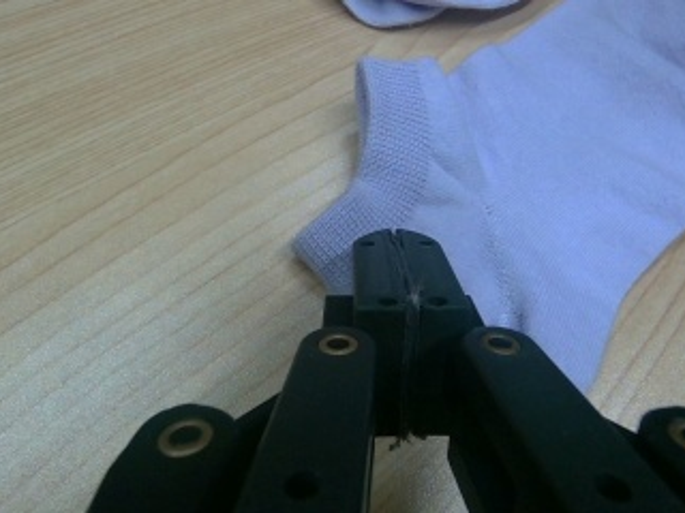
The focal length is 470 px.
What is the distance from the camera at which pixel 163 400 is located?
0.099 metres

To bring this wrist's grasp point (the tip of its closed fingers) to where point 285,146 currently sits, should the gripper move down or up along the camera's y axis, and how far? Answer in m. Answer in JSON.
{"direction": "up", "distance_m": 0.039}

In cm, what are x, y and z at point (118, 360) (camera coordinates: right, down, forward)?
(-4.9, 2.3, 10.3)

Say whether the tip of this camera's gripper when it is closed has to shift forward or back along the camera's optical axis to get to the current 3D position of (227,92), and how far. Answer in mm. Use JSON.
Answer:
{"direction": "forward", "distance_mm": 28}

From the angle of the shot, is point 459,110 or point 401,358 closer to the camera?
point 401,358

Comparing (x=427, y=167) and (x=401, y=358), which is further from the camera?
(x=427, y=167)

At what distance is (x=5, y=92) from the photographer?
136mm

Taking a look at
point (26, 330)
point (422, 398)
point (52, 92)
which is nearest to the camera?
point (422, 398)

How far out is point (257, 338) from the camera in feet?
0.350

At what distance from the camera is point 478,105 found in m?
0.130

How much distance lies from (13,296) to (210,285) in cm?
4.5

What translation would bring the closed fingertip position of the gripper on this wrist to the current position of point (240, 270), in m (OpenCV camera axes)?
(-0.036, -0.004, 0.001)

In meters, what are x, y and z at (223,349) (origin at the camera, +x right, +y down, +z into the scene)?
(-0.027, 0.021, 0.105)

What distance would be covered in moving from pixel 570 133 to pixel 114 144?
0.128 meters

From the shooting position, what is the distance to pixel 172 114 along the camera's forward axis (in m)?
0.136

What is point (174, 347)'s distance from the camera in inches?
4.13

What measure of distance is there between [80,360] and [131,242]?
0.099 ft

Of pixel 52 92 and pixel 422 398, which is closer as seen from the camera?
pixel 422 398

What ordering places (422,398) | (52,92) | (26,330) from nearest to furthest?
(422,398) → (26,330) → (52,92)

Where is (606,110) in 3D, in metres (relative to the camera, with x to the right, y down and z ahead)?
(0.081, -0.045, 0.140)

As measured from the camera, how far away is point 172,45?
14.9 cm

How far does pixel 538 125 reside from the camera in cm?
13.0

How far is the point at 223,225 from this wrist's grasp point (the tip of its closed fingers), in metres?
0.045

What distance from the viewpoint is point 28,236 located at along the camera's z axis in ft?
0.377

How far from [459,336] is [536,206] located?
5.5 centimetres

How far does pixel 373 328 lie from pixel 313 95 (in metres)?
0.094

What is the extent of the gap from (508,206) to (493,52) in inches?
2.54
